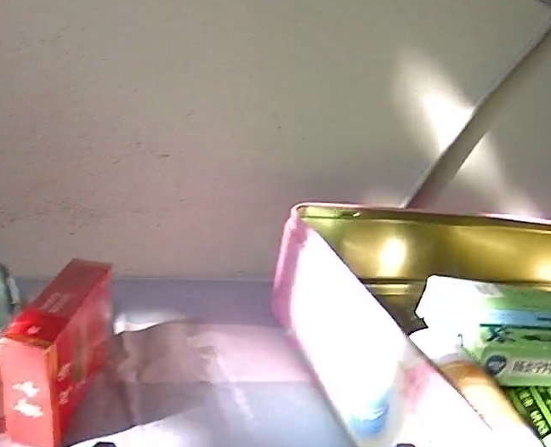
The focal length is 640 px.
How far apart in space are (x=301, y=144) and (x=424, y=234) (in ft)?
0.372

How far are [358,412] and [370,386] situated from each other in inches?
0.73

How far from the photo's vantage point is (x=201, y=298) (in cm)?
41.8

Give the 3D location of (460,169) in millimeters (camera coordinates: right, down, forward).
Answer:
(147, -45, 492)

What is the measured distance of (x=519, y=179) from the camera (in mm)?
517

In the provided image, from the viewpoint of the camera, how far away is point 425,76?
44.7 cm

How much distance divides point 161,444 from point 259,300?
0.169 m

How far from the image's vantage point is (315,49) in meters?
0.414

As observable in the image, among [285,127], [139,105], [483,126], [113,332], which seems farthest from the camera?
[483,126]

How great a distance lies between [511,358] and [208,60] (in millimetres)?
254

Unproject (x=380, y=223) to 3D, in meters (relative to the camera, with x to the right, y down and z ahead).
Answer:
(0.074, -0.001, 0.446)

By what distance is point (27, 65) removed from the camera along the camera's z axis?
357 mm

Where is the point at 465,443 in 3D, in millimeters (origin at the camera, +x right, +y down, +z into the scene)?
(72, 81, 221)

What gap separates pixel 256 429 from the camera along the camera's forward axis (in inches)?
11.85

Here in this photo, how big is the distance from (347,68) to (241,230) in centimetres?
13.7

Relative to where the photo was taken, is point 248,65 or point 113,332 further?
point 248,65

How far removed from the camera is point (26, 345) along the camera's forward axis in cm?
24.0

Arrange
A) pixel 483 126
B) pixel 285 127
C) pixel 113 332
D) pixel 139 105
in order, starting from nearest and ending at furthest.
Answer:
pixel 113 332
pixel 139 105
pixel 285 127
pixel 483 126

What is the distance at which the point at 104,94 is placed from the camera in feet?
1.253

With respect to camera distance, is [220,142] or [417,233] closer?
[220,142]

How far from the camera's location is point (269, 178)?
1.452ft

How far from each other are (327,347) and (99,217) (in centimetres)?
17.9
